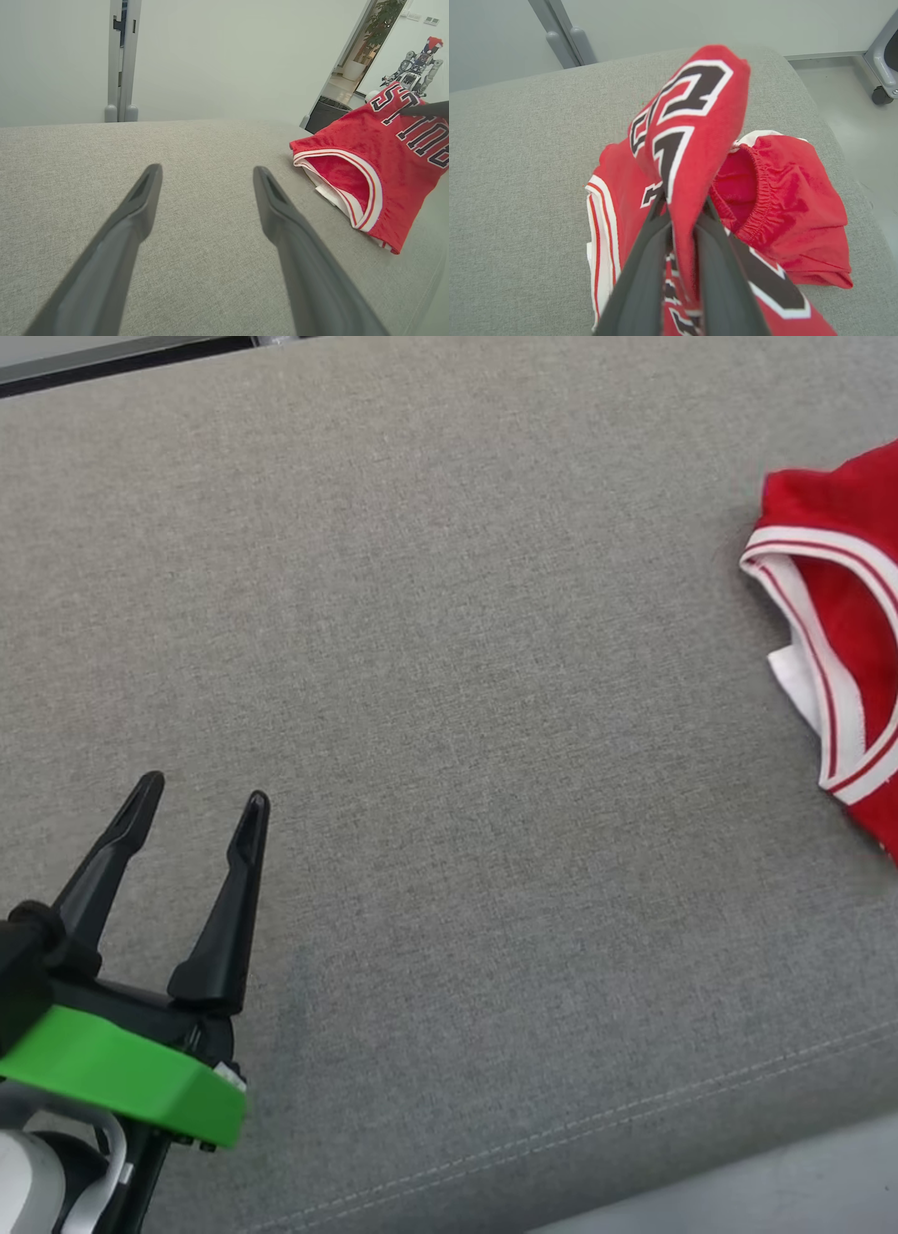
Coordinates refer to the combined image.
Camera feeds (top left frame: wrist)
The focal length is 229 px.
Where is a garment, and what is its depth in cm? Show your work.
Location: (373, 173)
Edge pixels: (336, 205), (430, 117)
Span in pixels = √((430 − 336)² + (205 − 117)²) = 129 px
Real span ≈ 18.6 cm
Distance = focal length × real span / span in pixels = 229 × 18.6 / 129 = 33.0 cm
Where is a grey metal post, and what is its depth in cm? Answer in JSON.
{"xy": [129, 62], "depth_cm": 70.8}
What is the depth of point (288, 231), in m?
0.073
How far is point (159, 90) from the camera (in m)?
0.804
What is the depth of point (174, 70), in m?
0.787
